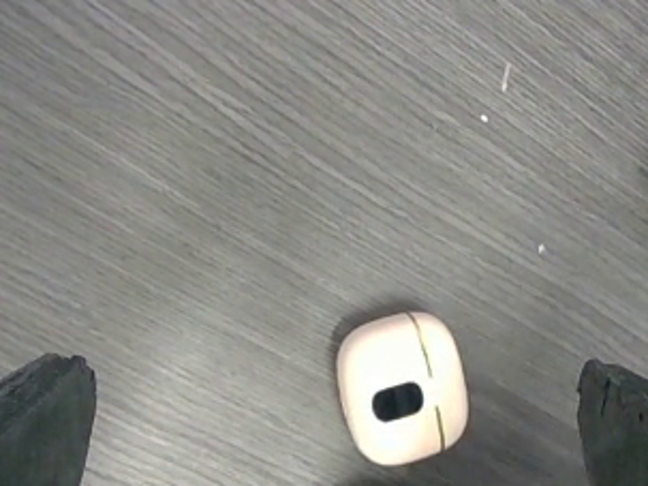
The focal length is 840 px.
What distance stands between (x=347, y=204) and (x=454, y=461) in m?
0.109

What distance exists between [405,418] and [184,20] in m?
0.155

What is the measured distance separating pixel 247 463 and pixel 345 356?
0.055m

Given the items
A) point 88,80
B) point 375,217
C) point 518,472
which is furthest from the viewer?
point 518,472

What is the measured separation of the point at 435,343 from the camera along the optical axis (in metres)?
0.294

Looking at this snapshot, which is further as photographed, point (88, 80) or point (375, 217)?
point (375, 217)

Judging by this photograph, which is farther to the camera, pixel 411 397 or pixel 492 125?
pixel 492 125

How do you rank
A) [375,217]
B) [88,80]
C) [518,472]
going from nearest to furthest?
1. [88,80]
2. [375,217]
3. [518,472]

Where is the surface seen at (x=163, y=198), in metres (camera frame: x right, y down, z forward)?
(-0.054, -0.015, 0.289)

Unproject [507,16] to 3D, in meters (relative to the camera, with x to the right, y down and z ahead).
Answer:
(0.069, -0.084, 0.313)

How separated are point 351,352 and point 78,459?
6.24 inches

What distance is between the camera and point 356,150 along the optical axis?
0.997 ft

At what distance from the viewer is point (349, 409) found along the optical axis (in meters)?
0.294

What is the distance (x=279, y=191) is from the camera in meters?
0.298

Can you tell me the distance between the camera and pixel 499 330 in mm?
324

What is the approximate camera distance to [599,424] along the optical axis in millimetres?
133

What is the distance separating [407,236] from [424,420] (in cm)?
6.7

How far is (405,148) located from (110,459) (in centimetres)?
15.2

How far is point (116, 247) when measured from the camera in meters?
0.286

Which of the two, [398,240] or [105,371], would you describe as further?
[398,240]

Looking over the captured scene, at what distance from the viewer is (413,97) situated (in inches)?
12.10

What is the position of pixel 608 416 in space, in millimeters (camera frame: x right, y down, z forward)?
(44, 27, 128)

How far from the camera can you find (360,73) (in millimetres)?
302
